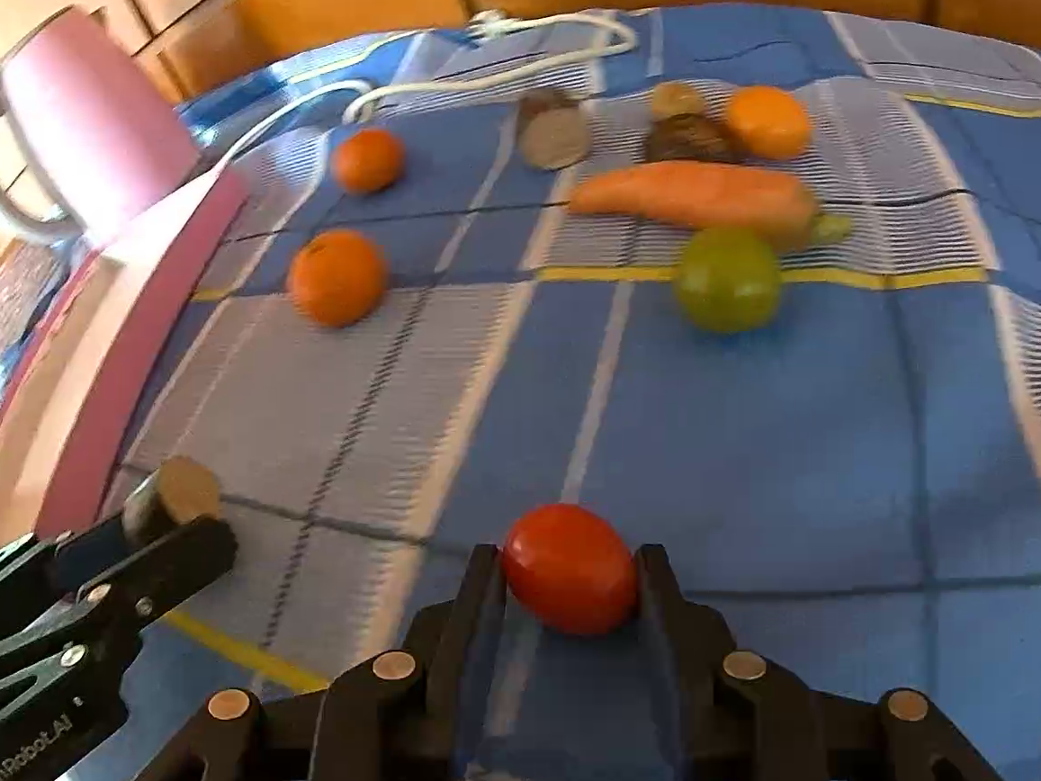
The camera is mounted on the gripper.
Is the red tomato at pixel (570, 565) more than 50 millimeters wide, edge to edge? (Y/N) N
Find the depth of the red tomato at pixel (570, 565). Give it in millimetres. Roughly is fine. Just the number. 106
